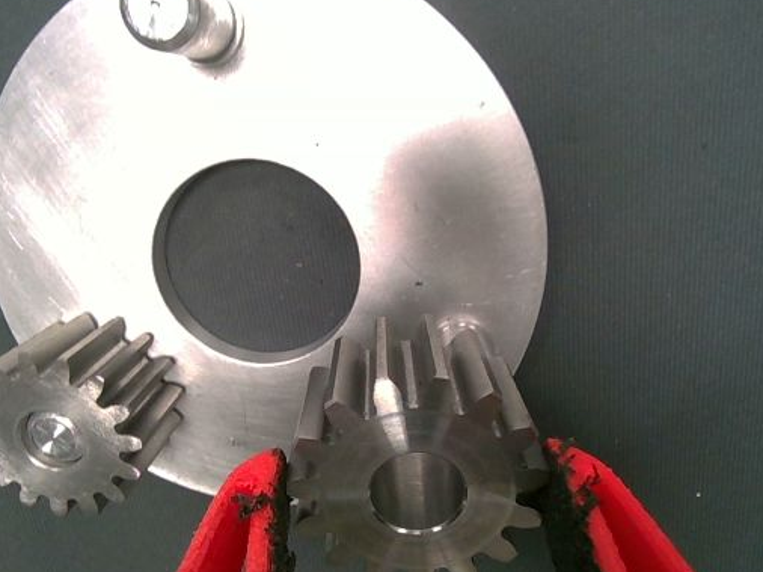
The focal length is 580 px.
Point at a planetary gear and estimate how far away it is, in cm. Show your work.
Pixel: (418, 480)
Endpoints: (296, 432), (548, 476)
Span in the image = sqrt((548 - 296)^2 + (476 - 432)^2) = 256 px
True span ≈ 3.9 cm
Distance = focal length * true span / span in the image = 580 * 3.9 / 256 = 8.8 cm
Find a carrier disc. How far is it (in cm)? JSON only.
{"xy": [329, 119], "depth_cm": 12.5}
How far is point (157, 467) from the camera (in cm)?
15.6
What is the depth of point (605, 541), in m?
0.07
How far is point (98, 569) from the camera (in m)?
0.18
